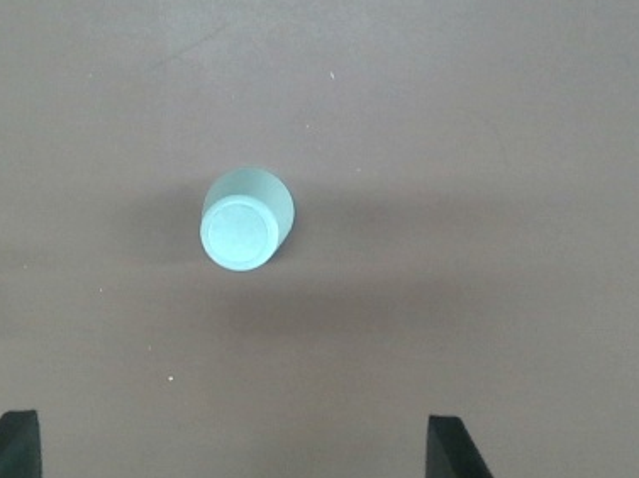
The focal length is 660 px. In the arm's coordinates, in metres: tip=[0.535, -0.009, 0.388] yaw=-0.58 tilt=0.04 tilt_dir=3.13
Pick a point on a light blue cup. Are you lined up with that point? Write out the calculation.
Light blue cup: pixel (248, 222)
Going straight down, the gripper lands at: (281, 208)
Gap right in the image ≈ -0.023 m
Gap up in the image ≈ -0.005 m
Image right, in the arm's axes = (cos(yaw), sin(yaw)) = (cos(-0.58), sin(-0.58)) = (0.836, -0.548)
Image up, in the arm's axes = (-sin(yaw), cos(yaw)) = (0.548, 0.836)
Move = gap right × image right + gap up × image up = -0.023 × (0.836, -0.548) + (-0.005) × (0.548, 0.836) = (-0.022, 0.008) m
Target = tip + move = (0.535, -0.009) + (-0.022, 0.008) = (0.513, -0.001) m
Distance to move = √((-0.022)² + 0.008²) = 0.023 m
Lined up (within 0.02 m)? 0.023 ≥ 0.02, so no
